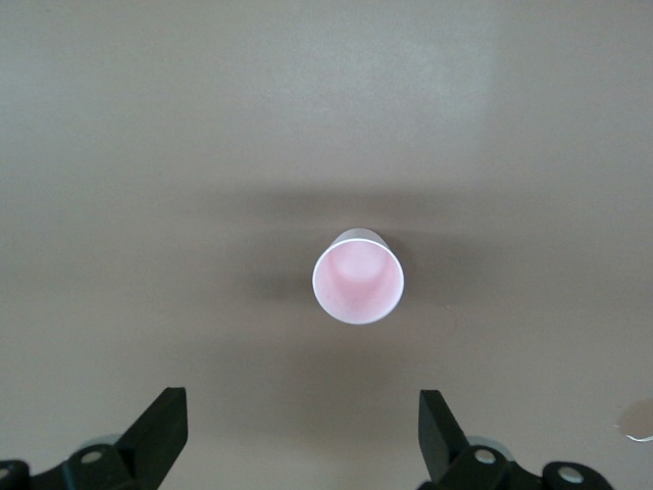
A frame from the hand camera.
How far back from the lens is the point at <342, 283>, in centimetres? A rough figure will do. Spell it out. Forty centimetres.
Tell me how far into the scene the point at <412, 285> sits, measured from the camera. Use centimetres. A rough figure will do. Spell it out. Forty-one centimetres.
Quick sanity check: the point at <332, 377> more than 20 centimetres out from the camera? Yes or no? Yes.
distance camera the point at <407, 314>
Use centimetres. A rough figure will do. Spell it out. Forty-two centimetres.
